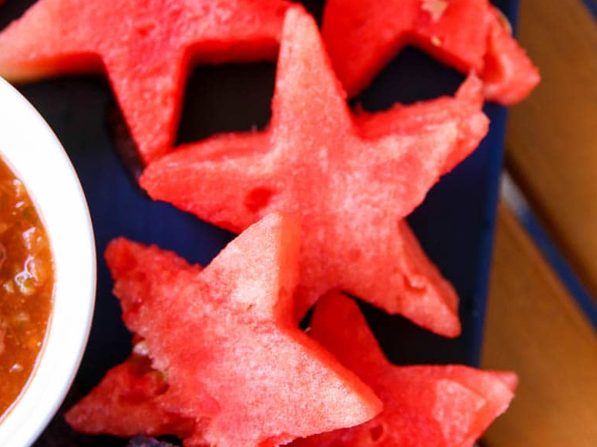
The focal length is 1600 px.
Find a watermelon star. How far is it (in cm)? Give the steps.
Pixel: (334, 180)
Opposite edges: (181, 147), (456, 297)
Apparent size = √((456 − 181)² + (297 − 147)²) = 313 px
Physical size ≈ 7.6 cm
Distance = focal length × physical size / apparent size = 1600 × 7.6 / 313 = 38.8 cm
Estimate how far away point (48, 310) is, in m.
0.364
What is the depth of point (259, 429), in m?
0.374
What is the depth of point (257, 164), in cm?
39.0
